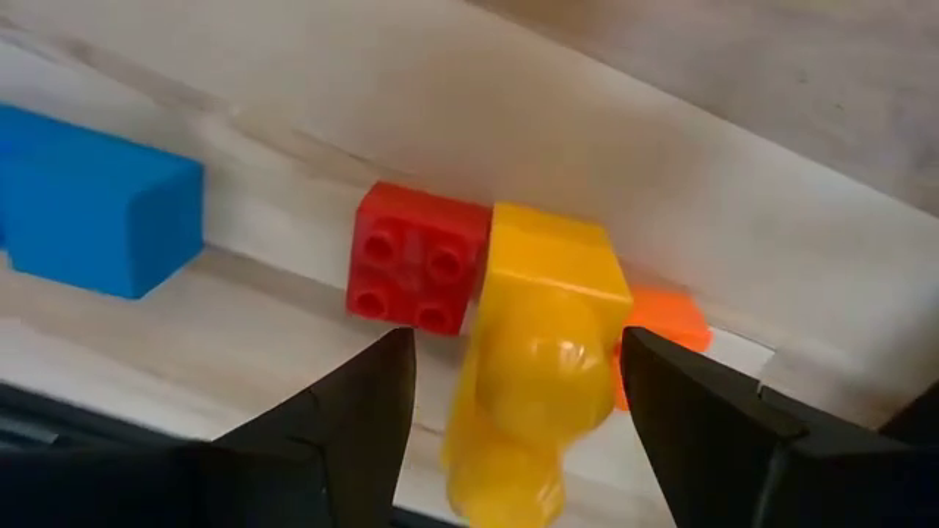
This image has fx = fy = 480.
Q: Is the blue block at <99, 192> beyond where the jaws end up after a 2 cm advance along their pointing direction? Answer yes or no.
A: no
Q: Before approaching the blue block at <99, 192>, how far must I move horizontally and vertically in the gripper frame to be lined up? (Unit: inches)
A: 3.8 to the left, 1.3 up
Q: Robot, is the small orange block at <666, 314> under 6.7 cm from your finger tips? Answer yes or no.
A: yes
